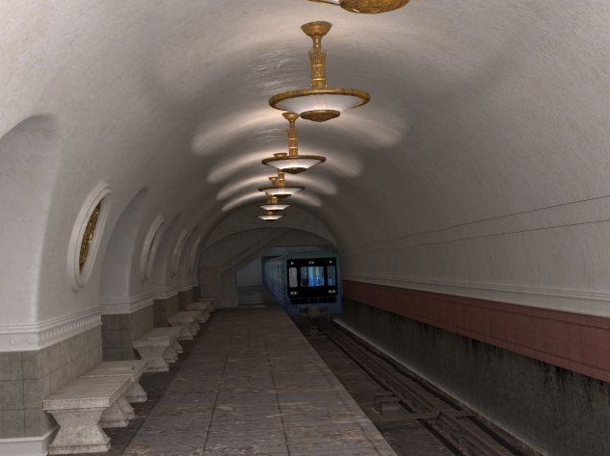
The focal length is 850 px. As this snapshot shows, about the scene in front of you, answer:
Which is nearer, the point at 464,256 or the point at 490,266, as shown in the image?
the point at 490,266

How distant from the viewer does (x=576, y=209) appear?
9054 mm

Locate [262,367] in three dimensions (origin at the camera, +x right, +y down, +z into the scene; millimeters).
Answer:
(-683, 2260, 13712)

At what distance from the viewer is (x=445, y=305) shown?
1597 cm

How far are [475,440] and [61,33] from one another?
27.8ft

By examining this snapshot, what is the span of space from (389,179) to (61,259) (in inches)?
357

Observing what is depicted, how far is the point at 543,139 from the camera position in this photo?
29.3ft

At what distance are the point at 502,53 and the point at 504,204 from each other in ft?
12.1

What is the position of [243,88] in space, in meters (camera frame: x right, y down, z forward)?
(-0.77, -1.75, 10.74)

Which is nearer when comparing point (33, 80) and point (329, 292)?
point (33, 80)

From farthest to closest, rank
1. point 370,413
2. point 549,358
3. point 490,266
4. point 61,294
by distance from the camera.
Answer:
point 370,413 → point 490,266 → point 549,358 → point 61,294

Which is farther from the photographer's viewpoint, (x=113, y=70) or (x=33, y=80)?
(x=113, y=70)

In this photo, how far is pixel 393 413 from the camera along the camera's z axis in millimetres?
14952

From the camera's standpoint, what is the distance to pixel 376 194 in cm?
1898

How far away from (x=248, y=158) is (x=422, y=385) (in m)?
5.94

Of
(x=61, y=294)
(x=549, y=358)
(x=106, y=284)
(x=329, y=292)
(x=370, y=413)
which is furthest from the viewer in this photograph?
(x=329, y=292)

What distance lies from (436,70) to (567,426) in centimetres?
455

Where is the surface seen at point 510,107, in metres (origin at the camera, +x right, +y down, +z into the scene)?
(2.15, -1.27, 9.01)

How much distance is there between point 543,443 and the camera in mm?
11092

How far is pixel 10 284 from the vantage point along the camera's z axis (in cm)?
773

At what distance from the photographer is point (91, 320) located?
1033 centimetres

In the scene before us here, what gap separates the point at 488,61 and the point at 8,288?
4.99 metres

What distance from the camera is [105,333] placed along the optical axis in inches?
538
